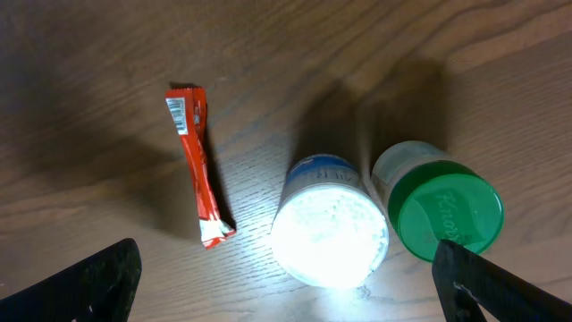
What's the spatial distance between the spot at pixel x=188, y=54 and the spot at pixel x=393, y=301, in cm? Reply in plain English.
The real-world distance between the spot at pixel x=188, y=54 and the spot at pixel x=393, y=301 is approximately 31.9cm.
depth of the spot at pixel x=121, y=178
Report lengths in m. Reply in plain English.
The estimated depth of the spot at pixel x=121, y=178 from the camera is 0.289m.
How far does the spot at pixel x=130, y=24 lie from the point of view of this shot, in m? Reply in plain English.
In camera coordinates, the spot at pixel x=130, y=24 has a depth of 0.244m.
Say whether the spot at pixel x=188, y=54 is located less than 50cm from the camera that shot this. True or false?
True.
